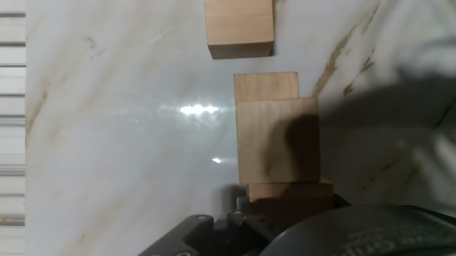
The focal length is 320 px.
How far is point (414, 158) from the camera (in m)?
0.28
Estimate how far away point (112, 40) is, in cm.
28.9
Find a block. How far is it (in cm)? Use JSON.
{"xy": [239, 18], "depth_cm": 24.0}
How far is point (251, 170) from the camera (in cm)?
19.4
